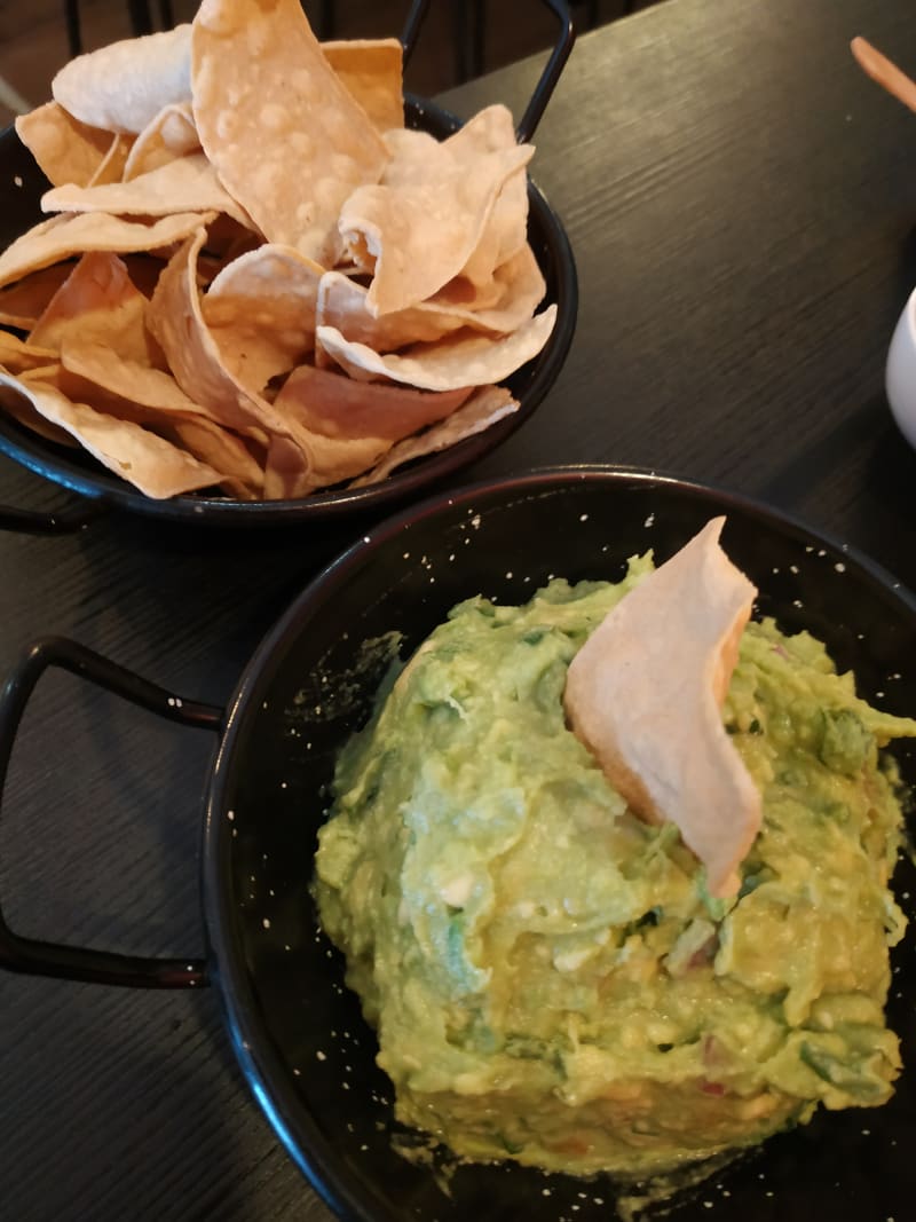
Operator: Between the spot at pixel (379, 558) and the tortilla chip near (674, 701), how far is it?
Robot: approximately 89 millimeters
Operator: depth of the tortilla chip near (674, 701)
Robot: approximately 312 millimeters
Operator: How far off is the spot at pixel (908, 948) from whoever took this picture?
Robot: approximately 361 millimeters
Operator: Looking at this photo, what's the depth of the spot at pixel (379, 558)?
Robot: approximately 367 millimeters
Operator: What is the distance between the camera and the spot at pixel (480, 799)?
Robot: approximately 328 millimeters
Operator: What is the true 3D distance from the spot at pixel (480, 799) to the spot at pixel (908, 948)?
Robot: approximately 115 millimeters
